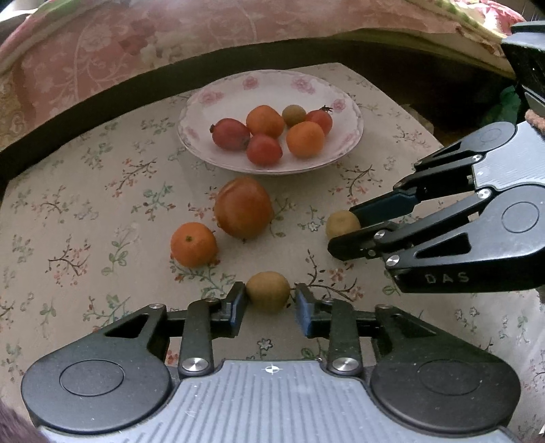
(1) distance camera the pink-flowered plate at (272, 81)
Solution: 27.8 centimeters
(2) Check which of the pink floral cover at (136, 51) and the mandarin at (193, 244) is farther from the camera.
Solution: the pink floral cover
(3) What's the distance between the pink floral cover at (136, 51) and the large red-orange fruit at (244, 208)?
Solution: 26.2 centimeters
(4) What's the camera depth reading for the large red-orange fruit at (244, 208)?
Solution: 16.8 centimeters
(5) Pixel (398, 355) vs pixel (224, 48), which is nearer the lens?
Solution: pixel (398, 355)
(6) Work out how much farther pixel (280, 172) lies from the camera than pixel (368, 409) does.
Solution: 14.2 centimeters
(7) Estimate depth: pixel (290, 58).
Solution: 32.1 centimeters
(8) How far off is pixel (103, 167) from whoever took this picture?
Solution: 23.4 centimeters
